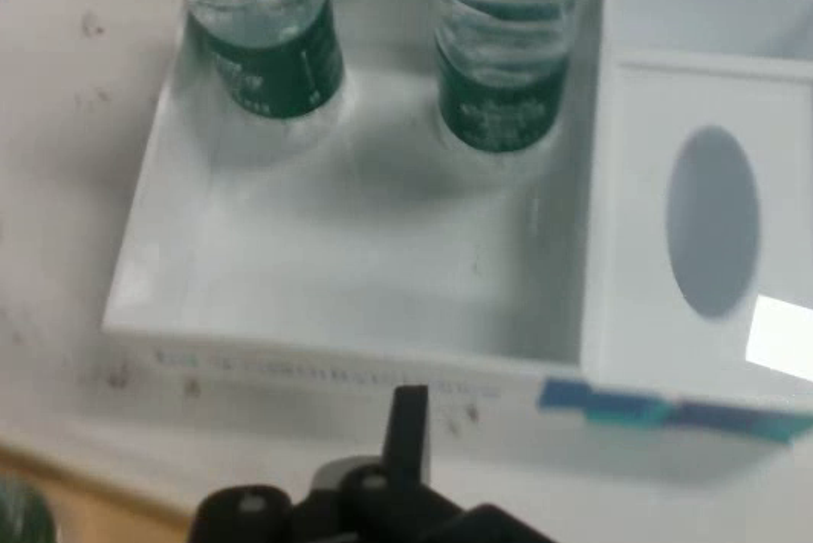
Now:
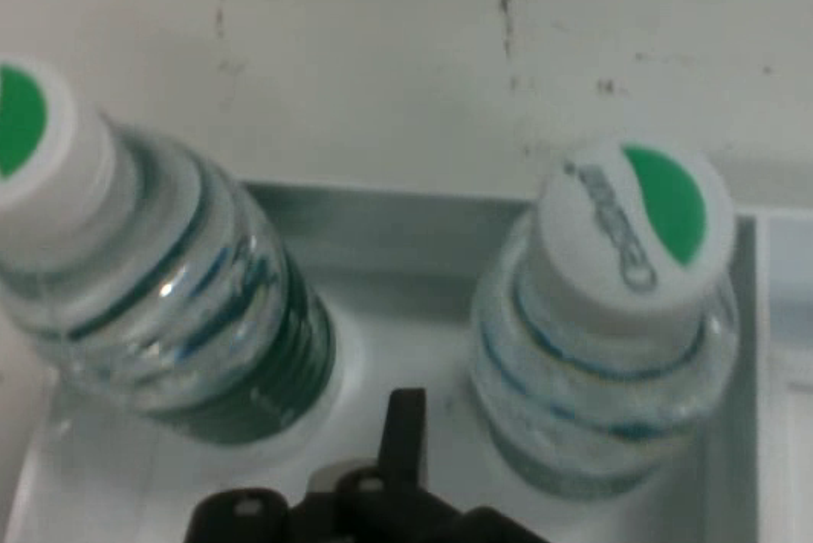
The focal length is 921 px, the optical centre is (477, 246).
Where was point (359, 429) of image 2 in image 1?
[356, 135]
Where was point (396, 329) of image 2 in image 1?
[380, 76]
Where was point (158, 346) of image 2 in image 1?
out of view
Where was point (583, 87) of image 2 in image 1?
out of view
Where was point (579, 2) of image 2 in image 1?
out of view
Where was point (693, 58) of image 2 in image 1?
out of view
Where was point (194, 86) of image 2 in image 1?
out of view
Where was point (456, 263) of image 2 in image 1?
[422, 29]
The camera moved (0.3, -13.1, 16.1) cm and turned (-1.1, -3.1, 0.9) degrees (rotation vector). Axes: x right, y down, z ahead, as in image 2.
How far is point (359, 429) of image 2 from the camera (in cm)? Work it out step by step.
Same point in image 1: (356, 135)
Lens distortion: small
Corrected for the turn = (356, 135) rotated by (1.1, 3.1, -0.9) degrees = (404, 119)
Shift in y = 119 - 429 = -310 px
Pixels from centre = 119 - 246 = -127 px
Depth = (focal length * move down - pixels from centre * move ahead) / shift = (921 * (-13.1) - (-127) * 16.1) / (-310) = (-12065.1 - (-2044.7)) / (-310) = -10020.4 / (-310) = 32.3 cm
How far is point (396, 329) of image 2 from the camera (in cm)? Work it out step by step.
Same point in image 1: (380, 76)
Lens distortion: small
Corrected for the turn = (380, 76) rotated by (1.1, 3.1, -0.9) degrees = (427, 60)
Shift in y = 60 - 329 = -269 px
Pixels from centre = 60 - 246 = -186 px
Depth = (focal length * move down - pixels from centre * move ahead) / shift = (921 * (-13.1) - (-186) * 16.1) / (-269) = (-12065.1 - (-2994.6)) / (-269) = -9070.5 / (-269) = 33.7 cm
